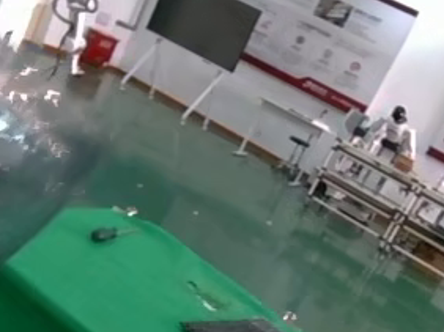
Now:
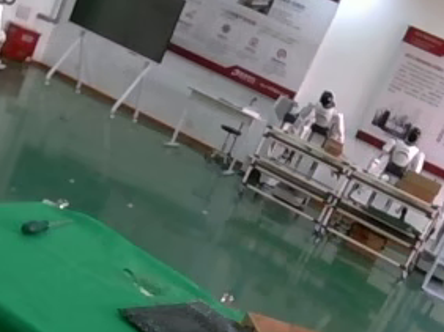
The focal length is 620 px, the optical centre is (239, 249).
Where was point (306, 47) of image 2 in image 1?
[380, 61]
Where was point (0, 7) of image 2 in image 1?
[83, 14]
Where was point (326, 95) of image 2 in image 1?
[399, 110]
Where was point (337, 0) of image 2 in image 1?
[415, 14]
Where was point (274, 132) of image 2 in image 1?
[343, 146]
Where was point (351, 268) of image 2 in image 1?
[415, 287]
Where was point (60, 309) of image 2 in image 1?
[124, 319]
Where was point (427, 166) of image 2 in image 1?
out of view
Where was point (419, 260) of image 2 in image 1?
out of view
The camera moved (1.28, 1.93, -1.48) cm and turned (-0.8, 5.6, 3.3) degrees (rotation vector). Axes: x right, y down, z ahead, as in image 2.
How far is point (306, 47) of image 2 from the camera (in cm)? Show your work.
Match in image 1: (380, 61)
Lens distortion: small
Corrected for the turn = (380, 61) rotated by (0.8, -5.6, -3.3) degrees = (307, 49)
Parallax in y = 49 − 47 = 2 px, too small to triangulate
Estimated depth ≈ 775.8 cm
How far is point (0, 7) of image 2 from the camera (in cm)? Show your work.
Match in image 1: (83, 14)
Lens distortion: small
Corrected for the turn = (83, 14) rotated by (0.8, -5.6, -3.3) degrees = (1, 8)
Parallax in x = 1 − 0 = 1 px, too small to triangulate
Estimated depth ≈ 304.0 cm
